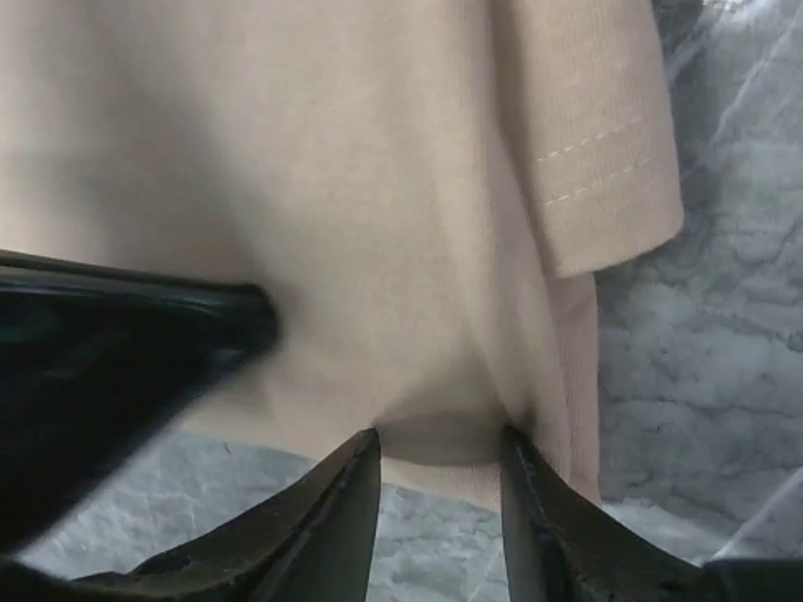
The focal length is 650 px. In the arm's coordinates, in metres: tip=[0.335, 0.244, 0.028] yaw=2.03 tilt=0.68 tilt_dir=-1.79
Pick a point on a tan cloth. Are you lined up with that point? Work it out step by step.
Tan cloth: at (418, 154)
Spot straight below the gripper: (452, 436)
Offset right in the image ≈ -0.005 m
Offset up in the image ≈ 0.065 m
Image right, in the arm's axes = (cos(yaw), sin(yaw)) = (cos(2.03), sin(2.03)) = (-0.443, 0.896)
Image up, in the arm's axes = (-sin(yaw), cos(yaw)) = (-0.896, -0.443)
Move = offset right * image right + offset up * image up = -0.005 * (-0.443, 0.896) + 0.065 * (-0.896, -0.443) = (-0.056, -0.033) m
Target = tip + move = (0.335, 0.244) + (-0.056, -0.033) = (0.279, 0.211) m
Distance to move = sqrt((-0.056)^2 + (-0.033)^2) = 0.065 m
Lined up (within 0.02 m)? 0.065 >= 0.02, so no
